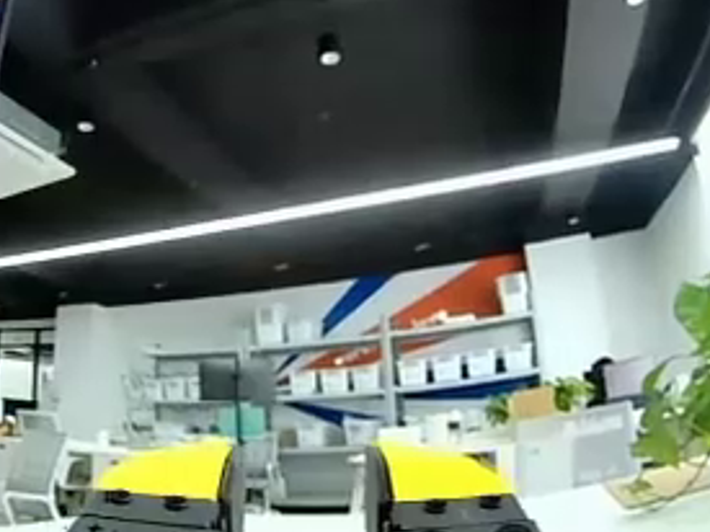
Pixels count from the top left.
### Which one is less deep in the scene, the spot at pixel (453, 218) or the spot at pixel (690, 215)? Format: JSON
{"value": "spot at pixel (690, 215)"}

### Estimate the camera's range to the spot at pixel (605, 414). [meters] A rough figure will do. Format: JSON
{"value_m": 2.0}

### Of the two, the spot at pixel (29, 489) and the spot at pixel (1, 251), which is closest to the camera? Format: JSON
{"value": "spot at pixel (29, 489)"}

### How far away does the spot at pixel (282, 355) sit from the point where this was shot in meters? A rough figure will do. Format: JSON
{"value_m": 5.6}

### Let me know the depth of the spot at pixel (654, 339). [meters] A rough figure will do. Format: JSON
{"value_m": 4.5}

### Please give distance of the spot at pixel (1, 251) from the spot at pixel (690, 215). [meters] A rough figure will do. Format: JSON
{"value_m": 6.4}

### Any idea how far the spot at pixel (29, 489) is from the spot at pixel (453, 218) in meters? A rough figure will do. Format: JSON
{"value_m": 4.1}

